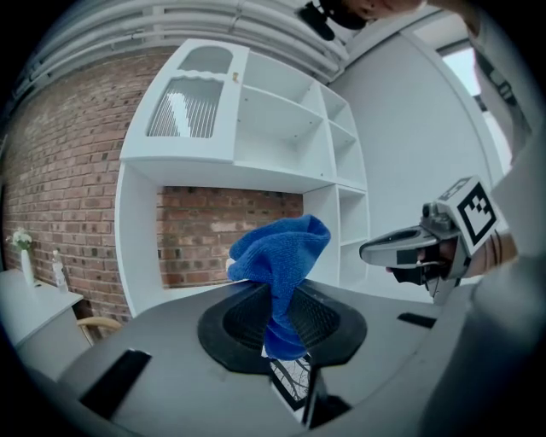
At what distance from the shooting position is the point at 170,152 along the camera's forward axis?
229 millimetres

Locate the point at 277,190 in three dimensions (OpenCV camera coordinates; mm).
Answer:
(10, -131, 629)

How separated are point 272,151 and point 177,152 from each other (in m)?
0.484

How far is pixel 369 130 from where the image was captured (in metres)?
0.799

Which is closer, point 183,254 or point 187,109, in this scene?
point 187,109

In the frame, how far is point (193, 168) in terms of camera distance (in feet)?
1.009

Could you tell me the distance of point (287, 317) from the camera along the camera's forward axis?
0.098 metres

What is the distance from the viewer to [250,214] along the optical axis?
644mm

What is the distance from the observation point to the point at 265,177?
419 millimetres

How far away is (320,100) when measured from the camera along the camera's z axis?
1.646 ft

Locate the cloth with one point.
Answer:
[281, 274]

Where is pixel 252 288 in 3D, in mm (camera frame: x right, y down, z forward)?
(-16, 51, 84)

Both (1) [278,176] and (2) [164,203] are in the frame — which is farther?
(2) [164,203]

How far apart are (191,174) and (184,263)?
404 mm

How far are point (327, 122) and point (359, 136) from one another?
676 millimetres

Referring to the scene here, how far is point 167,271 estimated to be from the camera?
1.496 ft

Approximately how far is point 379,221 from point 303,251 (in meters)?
1.042
